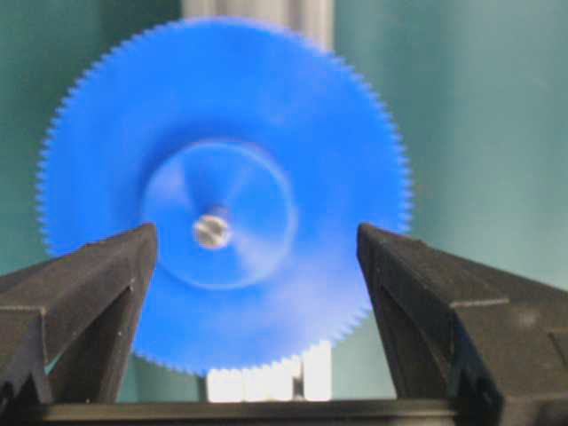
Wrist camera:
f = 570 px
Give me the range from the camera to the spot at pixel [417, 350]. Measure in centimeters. The camera is 13.0 cm from the spot at pixel [417, 350].
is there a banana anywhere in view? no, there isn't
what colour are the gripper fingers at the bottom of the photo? they're a dark grey-brown, close to black.
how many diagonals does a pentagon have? five
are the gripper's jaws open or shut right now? open
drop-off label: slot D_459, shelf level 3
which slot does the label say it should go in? D_459
